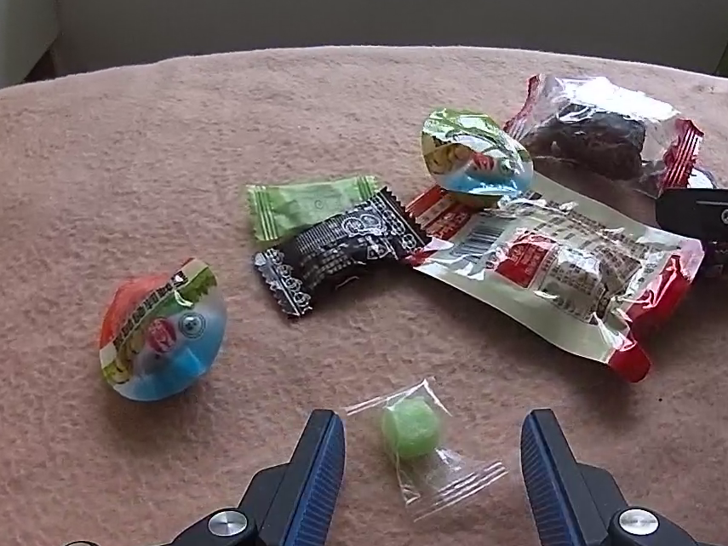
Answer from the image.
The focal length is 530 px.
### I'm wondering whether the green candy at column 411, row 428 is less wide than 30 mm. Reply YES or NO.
YES

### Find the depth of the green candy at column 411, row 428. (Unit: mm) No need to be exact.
Approximately 123 mm.

